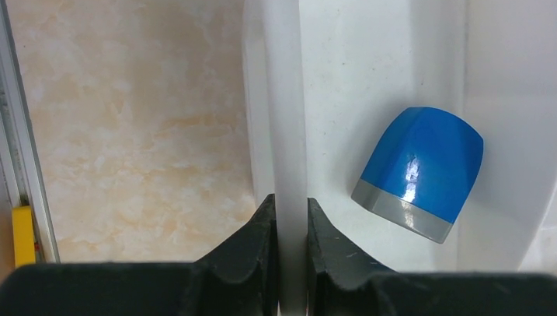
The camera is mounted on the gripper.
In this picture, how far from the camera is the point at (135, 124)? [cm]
I'd estimate 34.0 centimetres.
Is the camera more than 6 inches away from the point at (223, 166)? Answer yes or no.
Yes.
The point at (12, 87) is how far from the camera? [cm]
35.5 centimetres or so.
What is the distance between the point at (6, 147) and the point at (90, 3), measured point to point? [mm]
Just about 189 millimetres.
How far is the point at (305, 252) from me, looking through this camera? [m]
The depth is 0.109 metres.
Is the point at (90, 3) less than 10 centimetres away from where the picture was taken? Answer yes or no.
No.
